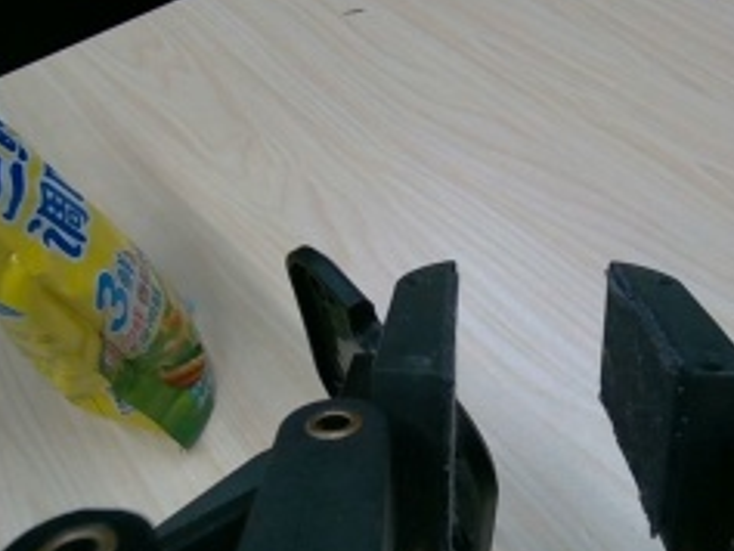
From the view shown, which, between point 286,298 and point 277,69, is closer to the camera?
point 286,298

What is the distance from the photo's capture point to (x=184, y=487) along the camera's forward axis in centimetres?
29.7

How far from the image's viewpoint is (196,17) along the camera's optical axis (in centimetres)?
51.7

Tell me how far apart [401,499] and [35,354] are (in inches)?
8.19

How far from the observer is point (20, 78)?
1.629ft

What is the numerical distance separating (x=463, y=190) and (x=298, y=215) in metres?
0.092

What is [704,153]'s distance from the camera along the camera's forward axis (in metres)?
0.366

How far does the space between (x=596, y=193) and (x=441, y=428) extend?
12.34 inches

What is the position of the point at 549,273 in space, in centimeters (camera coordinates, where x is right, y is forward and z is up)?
(9.3, 33.3, 0.1)

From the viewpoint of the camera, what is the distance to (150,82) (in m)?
0.477

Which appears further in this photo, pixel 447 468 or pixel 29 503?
pixel 29 503

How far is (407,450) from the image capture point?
0.255 feet

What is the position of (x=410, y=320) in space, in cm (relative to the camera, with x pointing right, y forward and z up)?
(0.6, 8.8, -0.6)

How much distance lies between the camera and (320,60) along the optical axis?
0.467 metres

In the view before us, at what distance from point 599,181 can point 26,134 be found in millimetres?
355

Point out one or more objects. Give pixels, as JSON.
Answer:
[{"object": "lid", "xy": [329, 311]}]

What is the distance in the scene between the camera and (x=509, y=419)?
29.0 centimetres

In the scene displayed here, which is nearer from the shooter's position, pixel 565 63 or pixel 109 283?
pixel 109 283
